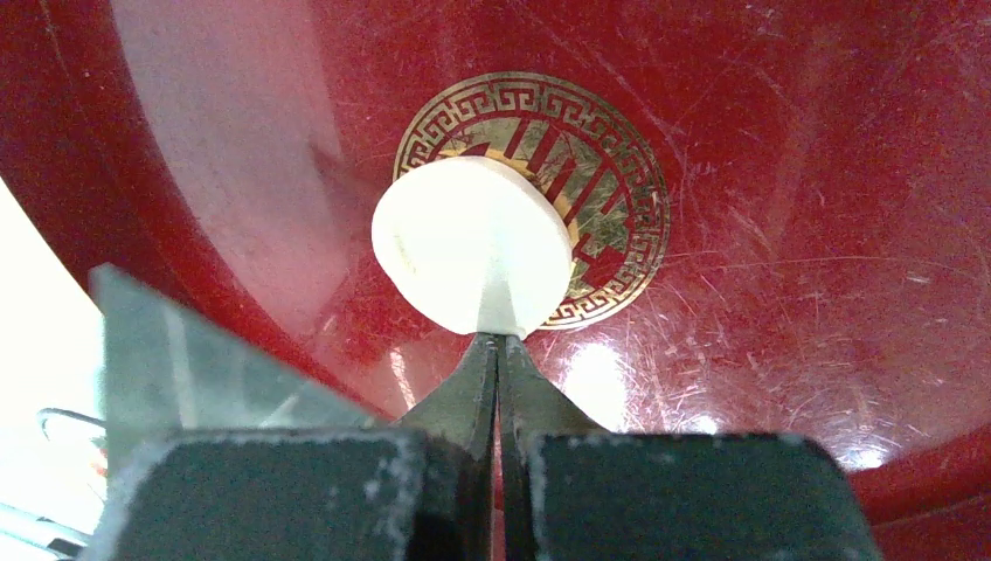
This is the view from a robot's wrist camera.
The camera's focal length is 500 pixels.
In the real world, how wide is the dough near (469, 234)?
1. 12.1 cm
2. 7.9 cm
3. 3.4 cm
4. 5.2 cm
4
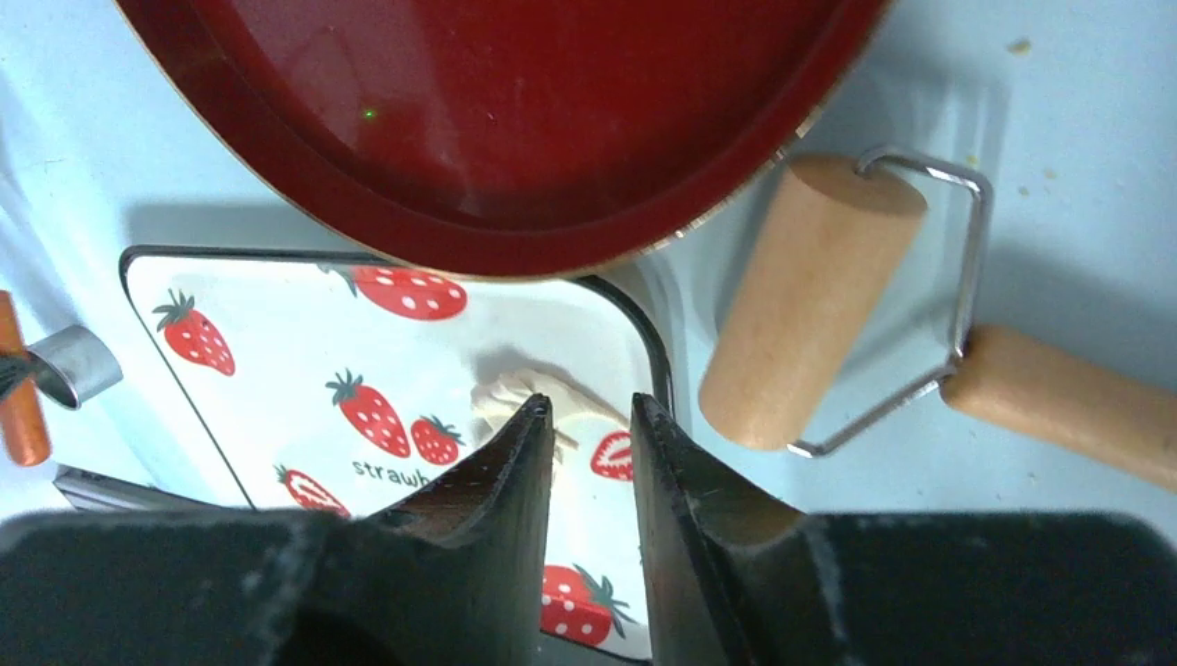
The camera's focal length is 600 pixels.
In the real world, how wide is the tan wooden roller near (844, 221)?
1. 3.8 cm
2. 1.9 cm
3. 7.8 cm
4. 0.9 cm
1
